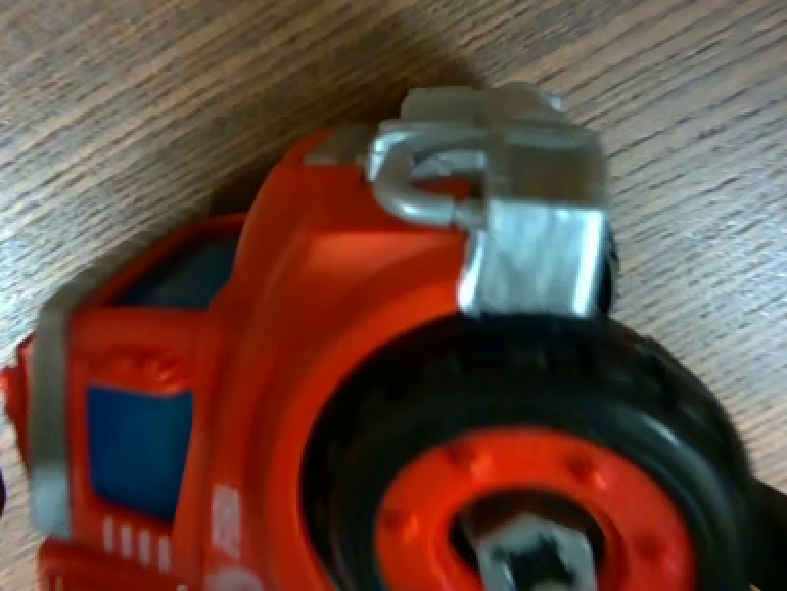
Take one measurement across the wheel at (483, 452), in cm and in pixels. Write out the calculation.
Physical span ≈ 3.3 cm
Endpoints: (307, 452), (743, 452)
Apparent span = 743 - 307 = 436 px
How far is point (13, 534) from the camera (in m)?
0.126
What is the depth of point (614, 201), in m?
0.107
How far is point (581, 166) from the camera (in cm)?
4.9
